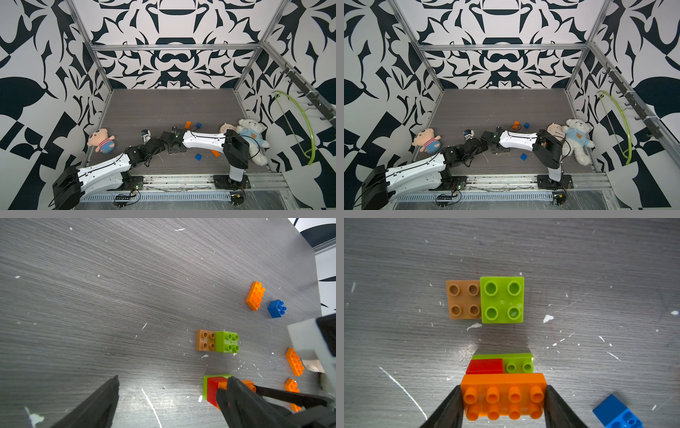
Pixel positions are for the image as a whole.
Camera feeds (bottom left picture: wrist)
From the camera's perspective on the wrist, up or down to point at the blurred grey housing at (308, 341)?
I'd say up.
How far are the gripper fingertips from the loose orange brick at (293, 361)?
397 millimetres away.
What is the remaining forward travel for the fingers to reach the blurred grey housing at (308, 341)?
17 millimetres or so.
Right or left: which way to slide the gripper toward the blurred grey housing at (308, 341)?
Right, no doubt.
